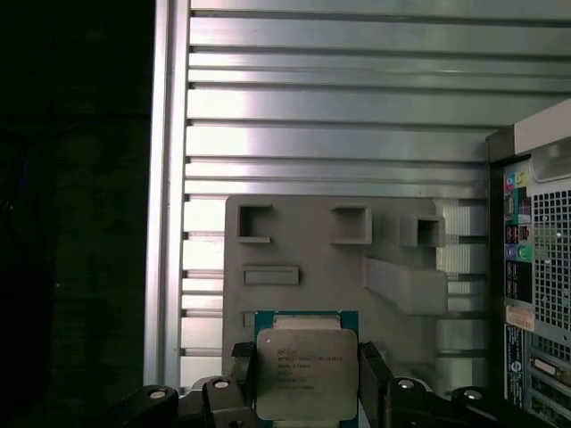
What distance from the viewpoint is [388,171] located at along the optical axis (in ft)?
1.230

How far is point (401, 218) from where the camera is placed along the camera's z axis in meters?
0.357

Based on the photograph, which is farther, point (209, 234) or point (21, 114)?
point (21, 114)

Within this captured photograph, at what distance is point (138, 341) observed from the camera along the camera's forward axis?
45.78 inches

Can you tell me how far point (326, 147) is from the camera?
375mm

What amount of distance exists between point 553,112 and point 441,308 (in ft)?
0.610

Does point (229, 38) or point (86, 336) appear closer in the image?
point (229, 38)

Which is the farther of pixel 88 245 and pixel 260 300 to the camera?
pixel 88 245

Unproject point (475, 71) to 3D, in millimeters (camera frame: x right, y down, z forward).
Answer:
(208, -159, 381)

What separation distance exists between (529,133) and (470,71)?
4.64 inches

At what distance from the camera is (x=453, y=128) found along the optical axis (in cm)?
38.1

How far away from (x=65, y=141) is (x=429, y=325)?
1.278 meters

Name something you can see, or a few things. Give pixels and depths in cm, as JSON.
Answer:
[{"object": "cpu", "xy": [306, 370], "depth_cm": 14.7}, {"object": "grey moulded fixture", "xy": [330, 259], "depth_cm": 36.2}]

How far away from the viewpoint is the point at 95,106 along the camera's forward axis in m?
1.195

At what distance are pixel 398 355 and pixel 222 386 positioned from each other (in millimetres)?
298

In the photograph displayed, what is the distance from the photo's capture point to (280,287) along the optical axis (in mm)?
359

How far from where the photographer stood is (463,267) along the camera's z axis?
14.56 inches

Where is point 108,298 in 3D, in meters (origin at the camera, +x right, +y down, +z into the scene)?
(-0.583, 0.269, 1.170)
